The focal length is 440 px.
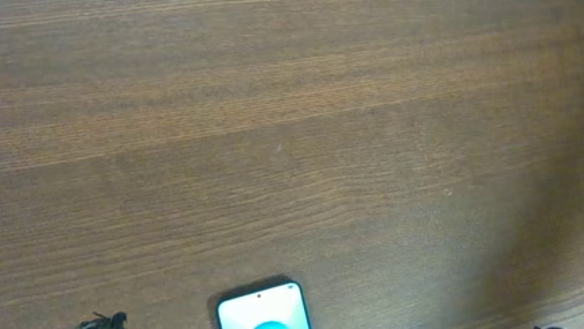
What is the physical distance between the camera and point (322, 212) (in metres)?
0.413

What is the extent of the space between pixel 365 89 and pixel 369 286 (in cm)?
19.7

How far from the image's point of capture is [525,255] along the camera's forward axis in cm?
45.0

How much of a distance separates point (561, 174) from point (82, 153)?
0.498 metres

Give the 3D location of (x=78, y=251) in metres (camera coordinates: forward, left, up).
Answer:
(0.365, 0.171, -0.070)

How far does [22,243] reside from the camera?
35.8 centimetres

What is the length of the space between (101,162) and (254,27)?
187 mm

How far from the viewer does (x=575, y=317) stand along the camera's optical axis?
1.471 ft

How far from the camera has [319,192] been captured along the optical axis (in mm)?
416

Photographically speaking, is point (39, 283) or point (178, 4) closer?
point (39, 283)

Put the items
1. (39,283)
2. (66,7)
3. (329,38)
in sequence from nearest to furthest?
(39,283) → (66,7) → (329,38)

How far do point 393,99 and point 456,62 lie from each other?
94mm

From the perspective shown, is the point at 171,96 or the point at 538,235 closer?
the point at 171,96

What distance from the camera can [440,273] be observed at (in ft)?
1.393

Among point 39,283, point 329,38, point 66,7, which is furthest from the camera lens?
point 329,38

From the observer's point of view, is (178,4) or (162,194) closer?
(162,194)

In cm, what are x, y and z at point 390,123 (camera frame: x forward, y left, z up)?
(44.7, -10.3, 4.2)

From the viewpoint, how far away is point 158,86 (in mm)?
405

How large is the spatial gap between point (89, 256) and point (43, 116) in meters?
0.121

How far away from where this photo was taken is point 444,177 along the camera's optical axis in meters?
0.448

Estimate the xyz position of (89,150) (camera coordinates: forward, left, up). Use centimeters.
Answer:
(38.3, 16.7, 1.1)

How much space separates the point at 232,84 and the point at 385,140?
0.160 metres

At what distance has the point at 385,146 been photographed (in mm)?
441
